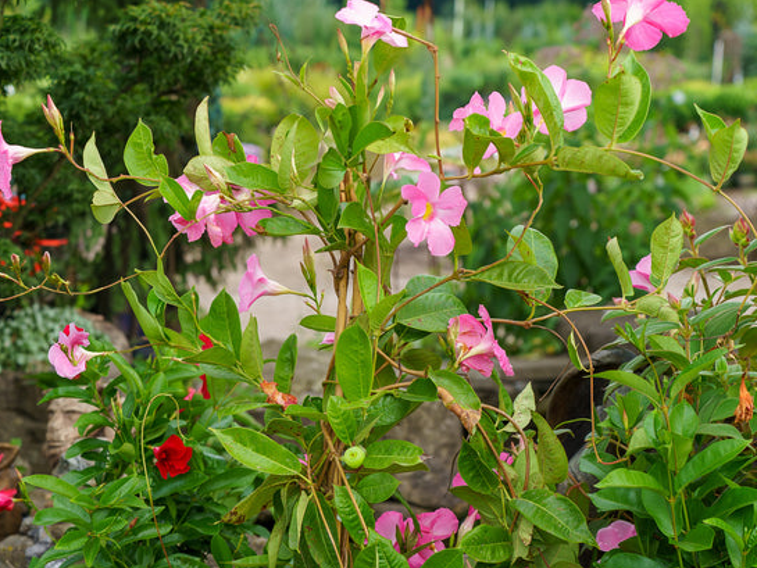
Depth reading at the green leaf near [593, 164]? Answer: Somewhere near 1.52 m.
How much distance separates the camera from the magenta flower near [642, 9]? Answer: Around 1.54 m.
Is the gap between the camera and pixel [190, 202] smaller than 1 m? Return a boolean. Answer: False
Estimate the true distance between the magenta flower near [642, 9] and the green leaf near [593, 164]. Answer: Roughly 0.15 m in a straight line.
I need to know if pixel [706, 317] is closer than 0.9 m to the camera. Return a boolean. Answer: False
Could you tell me how far apart pixel [190, 202] and pixel [478, 452] really are? Answer: Straight line: 0.36 m.
